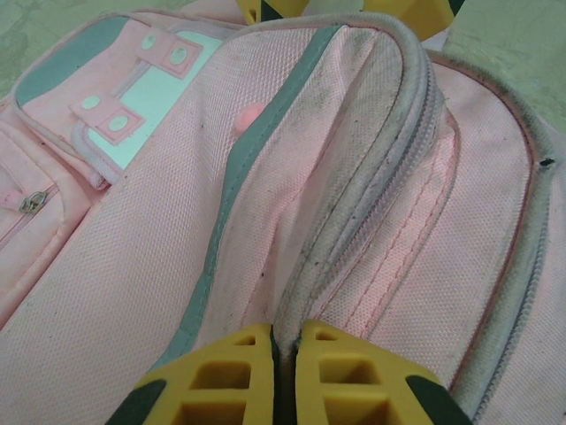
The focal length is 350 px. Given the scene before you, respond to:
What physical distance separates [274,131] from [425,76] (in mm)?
50

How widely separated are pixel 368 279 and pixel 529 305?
0.159 feet

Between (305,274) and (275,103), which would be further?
(275,103)

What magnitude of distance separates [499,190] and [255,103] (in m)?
0.092

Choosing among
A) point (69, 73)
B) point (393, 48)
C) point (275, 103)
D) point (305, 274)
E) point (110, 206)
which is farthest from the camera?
point (69, 73)

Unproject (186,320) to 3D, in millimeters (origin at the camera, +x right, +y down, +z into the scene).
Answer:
(-37, 42, 135)

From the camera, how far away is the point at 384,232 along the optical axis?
0.100m

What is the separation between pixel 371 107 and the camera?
9.7cm

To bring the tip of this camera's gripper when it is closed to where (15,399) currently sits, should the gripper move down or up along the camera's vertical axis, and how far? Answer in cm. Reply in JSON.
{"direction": "down", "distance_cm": 4.1}

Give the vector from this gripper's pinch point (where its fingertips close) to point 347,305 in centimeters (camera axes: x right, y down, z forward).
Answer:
(1.6, -0.9, 0.0)

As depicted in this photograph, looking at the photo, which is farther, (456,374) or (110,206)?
(110,206)

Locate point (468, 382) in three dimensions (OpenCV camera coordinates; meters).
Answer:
(0.050, 0.045, 0.091)

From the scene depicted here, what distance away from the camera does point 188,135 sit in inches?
6.12

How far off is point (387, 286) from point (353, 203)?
30 millimetres

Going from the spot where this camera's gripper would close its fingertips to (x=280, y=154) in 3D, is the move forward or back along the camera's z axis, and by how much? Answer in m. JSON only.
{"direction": "forward", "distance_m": 0.024}

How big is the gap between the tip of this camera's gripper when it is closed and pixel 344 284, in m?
0.022

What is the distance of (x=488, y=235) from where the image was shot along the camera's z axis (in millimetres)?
104

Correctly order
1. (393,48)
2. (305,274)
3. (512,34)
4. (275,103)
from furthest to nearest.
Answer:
(512,34)
(275,103)
(393,48)
(305,274)

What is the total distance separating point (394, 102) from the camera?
9.4 centimetres

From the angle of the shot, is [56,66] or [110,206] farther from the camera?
[56,66]

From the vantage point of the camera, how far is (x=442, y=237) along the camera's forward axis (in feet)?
0.343

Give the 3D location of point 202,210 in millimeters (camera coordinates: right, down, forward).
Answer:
(-33, -1, 146)

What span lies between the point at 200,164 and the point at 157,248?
0.132 feet

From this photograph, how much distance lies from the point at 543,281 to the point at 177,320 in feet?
0.420

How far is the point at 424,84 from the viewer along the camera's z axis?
0.094 meters

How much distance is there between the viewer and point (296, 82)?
12.3cm

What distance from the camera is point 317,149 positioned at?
0.109m
